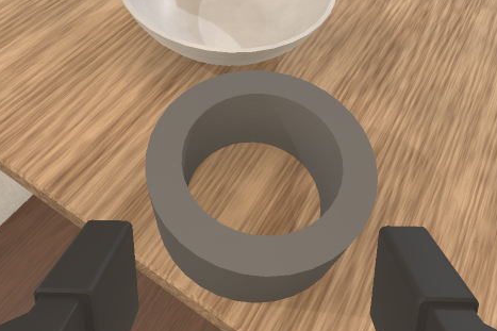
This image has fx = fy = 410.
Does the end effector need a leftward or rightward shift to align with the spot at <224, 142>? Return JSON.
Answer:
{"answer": "left"}
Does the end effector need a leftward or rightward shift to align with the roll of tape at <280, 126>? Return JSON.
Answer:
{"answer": "right"}
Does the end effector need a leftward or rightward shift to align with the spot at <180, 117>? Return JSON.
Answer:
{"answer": "left"}
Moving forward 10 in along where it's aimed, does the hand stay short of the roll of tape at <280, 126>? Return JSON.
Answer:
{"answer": false}
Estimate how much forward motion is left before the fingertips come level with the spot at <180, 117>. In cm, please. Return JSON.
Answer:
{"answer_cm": 11.1}
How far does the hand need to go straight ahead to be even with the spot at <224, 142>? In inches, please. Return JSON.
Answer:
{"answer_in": 5.8}
